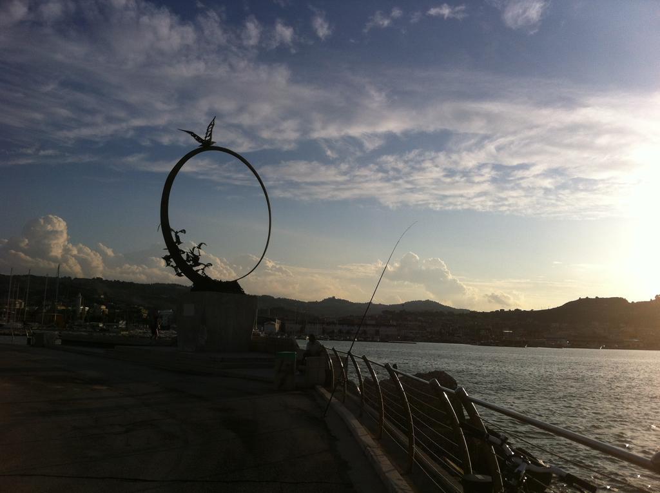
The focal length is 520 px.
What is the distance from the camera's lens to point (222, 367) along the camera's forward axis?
1692 cm

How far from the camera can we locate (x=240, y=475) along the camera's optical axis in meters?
5.82

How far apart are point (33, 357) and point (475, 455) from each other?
63.5ft

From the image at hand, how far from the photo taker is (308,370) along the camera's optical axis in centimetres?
1340

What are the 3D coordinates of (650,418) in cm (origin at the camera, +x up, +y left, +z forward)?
(-1030, -1919, 3103)

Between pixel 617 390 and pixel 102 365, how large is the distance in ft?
159

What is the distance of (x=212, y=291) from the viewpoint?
21031mm

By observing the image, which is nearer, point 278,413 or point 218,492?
point 218,492

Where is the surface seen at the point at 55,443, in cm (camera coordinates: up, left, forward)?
(-265, 369, 696)

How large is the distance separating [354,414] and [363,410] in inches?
12.9

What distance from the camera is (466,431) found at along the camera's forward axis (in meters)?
4.24

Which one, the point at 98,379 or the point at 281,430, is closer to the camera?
the point at 281,430

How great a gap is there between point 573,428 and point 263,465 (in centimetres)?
2383

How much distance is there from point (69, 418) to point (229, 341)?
12426 mm

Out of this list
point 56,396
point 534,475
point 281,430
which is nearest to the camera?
point 534,475

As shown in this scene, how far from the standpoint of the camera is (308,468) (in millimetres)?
6168

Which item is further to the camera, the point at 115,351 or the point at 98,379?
the point at 115,351

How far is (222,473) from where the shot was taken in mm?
5895

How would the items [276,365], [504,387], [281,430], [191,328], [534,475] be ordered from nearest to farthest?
[534,475]
[281,430]
[276,365]
[191,328]
[504,387]

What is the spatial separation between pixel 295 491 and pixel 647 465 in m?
3.84

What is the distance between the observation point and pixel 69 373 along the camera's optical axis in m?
14.8

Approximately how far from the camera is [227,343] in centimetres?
2095

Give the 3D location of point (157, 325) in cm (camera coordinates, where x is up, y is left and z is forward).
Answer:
(-431, 945, 2841)
